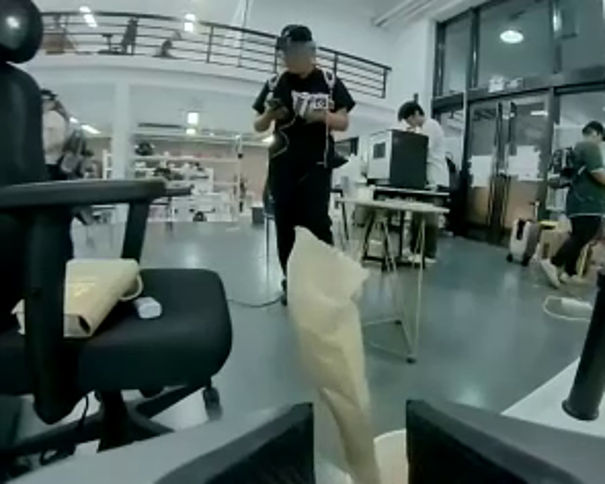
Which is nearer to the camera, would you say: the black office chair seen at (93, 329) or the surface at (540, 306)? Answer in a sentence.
Weighing the black office chair seen at (93, 329) against the surface at (540, 306) for camera distance, the nearer is the black office chair seen at (93, 329).

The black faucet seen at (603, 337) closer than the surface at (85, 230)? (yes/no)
Yes

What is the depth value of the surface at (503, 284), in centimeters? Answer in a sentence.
The estimated depth of the surface at (503, 284) from the camera is 229.5 cm.

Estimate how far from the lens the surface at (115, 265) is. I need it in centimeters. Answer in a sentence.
In camera coordinates, the surface at (115, 265) has a depth of 64.3 cm.

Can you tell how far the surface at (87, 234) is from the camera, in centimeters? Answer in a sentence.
Measured from the camera, the surface at (87, 234) is 370.4 cm away.

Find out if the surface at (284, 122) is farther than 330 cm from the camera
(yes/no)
No

